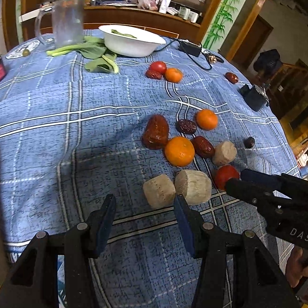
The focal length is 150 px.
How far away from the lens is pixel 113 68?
8.73 inches

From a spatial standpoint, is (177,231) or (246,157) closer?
(177,231)

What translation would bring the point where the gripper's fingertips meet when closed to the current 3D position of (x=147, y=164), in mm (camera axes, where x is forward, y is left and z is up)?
(27, -1, 29)

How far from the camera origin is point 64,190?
116 mm

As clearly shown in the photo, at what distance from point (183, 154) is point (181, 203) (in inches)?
2.35

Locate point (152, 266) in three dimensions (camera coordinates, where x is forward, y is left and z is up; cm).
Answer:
(10.5, 0.0, -10.2)

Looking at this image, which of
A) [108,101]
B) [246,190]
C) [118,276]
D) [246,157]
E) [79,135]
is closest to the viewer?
[118,276]

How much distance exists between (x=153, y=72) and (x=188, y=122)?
12.3 centimetres

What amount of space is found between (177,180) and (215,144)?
0.326ft

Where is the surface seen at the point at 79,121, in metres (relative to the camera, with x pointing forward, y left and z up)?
(0.159, 0.090, 0.041)

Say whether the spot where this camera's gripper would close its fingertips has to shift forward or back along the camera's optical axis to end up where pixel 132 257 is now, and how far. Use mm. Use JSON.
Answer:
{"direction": "back", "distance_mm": 24}

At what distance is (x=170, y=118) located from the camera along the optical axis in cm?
19.8

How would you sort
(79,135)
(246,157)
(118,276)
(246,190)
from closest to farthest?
(118,276) < (246,190) < (79,135) < (246,157)

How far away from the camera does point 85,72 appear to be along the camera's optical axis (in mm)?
198

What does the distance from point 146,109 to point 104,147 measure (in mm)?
68

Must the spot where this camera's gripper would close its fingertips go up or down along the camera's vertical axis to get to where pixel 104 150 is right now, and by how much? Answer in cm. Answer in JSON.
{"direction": "up", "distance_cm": 4.3}

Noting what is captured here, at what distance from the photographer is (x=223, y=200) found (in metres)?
0.16

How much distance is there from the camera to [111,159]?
0.15 m

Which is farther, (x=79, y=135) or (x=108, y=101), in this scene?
(x=108, y=101)

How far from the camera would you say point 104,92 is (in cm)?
19.2

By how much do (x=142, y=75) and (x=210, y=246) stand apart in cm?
26.8

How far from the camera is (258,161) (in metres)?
0.21

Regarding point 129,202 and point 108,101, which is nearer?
point 129,202

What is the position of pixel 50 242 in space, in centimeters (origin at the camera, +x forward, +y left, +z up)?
(5.6, 5.8, -5.0)

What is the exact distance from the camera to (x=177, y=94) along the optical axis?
0.765 ft

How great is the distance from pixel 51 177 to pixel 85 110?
99 mm

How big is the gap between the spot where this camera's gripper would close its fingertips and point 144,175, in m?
0.03
